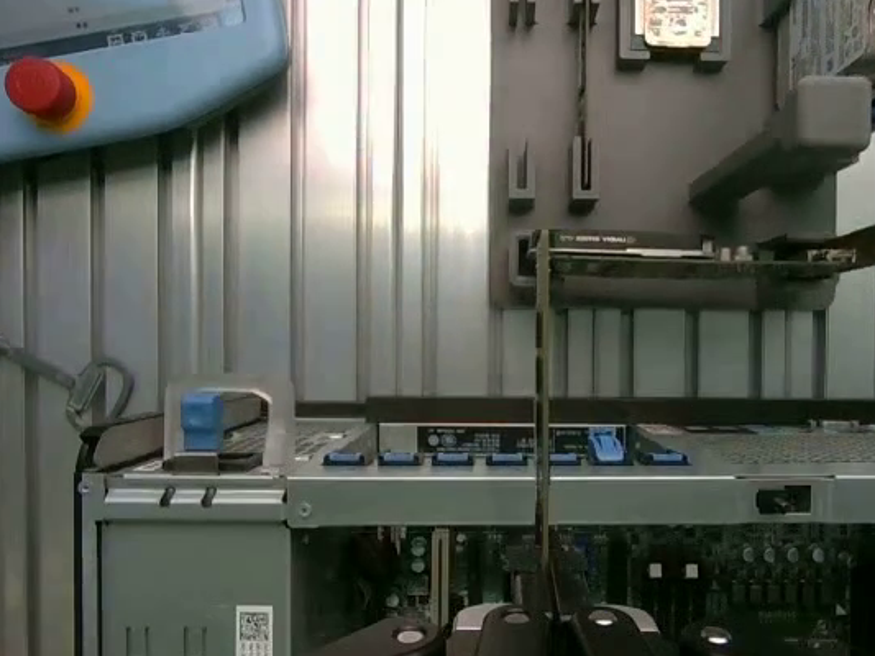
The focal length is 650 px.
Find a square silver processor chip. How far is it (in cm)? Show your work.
Location: (682, 7)
Opposite edges: (644, 9), (718, 9)
Size in pixels = 718 - 644 = 74 px
Actual size ≈ 4.3 cm
Depth = focal length · actual size / size in pixels = 650 · 4.3 / 74 = 37.8 cm
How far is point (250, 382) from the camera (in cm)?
25.3
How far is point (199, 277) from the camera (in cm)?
38.3
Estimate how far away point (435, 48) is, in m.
0.385
